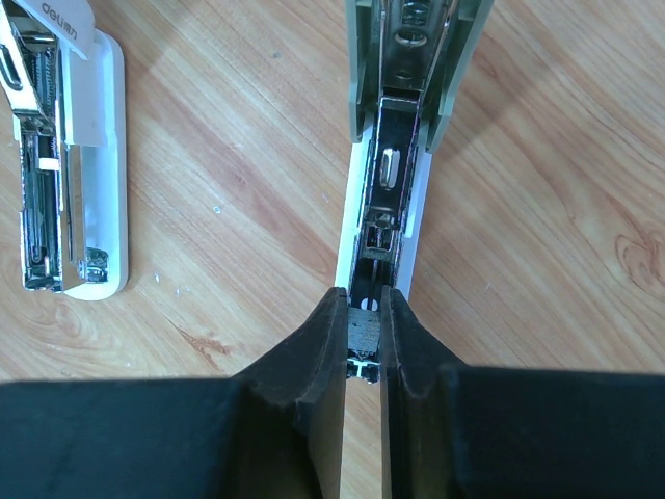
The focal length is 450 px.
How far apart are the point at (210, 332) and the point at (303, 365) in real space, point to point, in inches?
4.8 in.

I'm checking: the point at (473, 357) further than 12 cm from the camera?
Yes.

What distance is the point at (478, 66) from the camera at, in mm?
163 mm.

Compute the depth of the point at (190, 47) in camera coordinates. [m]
0.175 m.

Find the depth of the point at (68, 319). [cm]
20.3 cm.

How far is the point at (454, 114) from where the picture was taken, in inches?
6.6 in.

